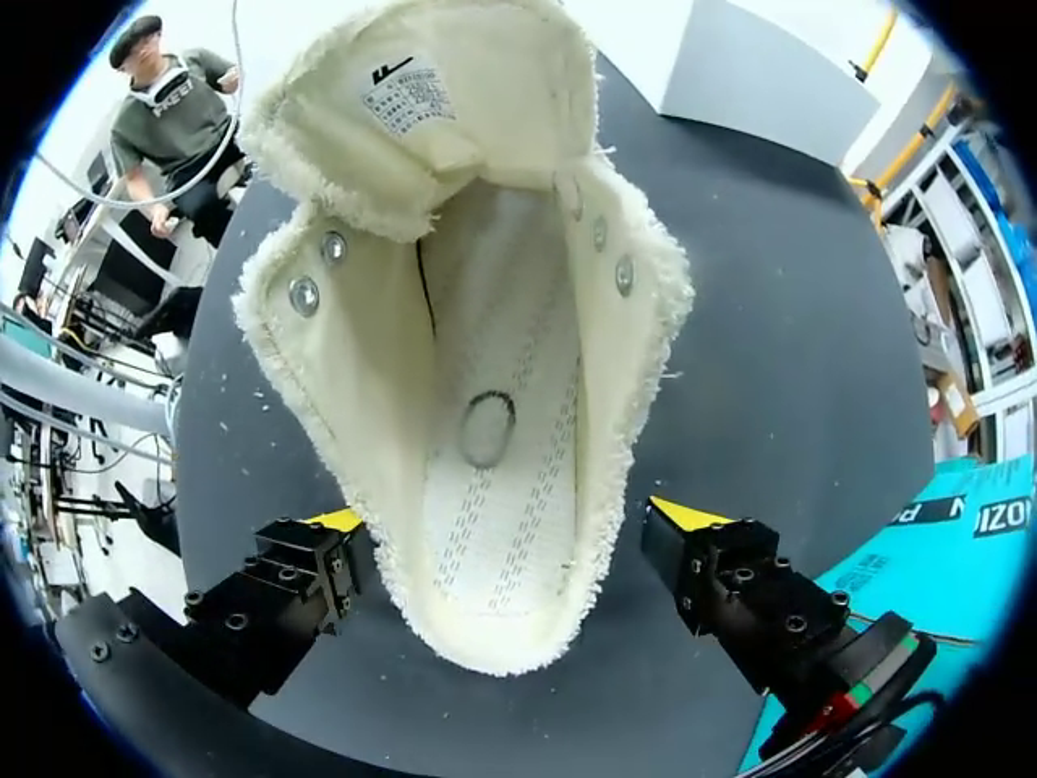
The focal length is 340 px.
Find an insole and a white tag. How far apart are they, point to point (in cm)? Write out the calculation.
Insole: pixel (498, 519), depth: about 13.2 cm
White tag: pixel (397, 106), depth: about 7.1 cm
Offset across the image: about 14.0 cm
Depth offset = 13.2 - 7.1 = 6.1 cm
Straight-line distance = sqrt(offset across the image^2 + depth offset^2) = sqrt(14.0^2 + 6.1^2) = 15.3 cm
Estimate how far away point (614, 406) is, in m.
0.078
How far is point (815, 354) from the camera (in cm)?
16.2
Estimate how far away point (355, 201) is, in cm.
7.6
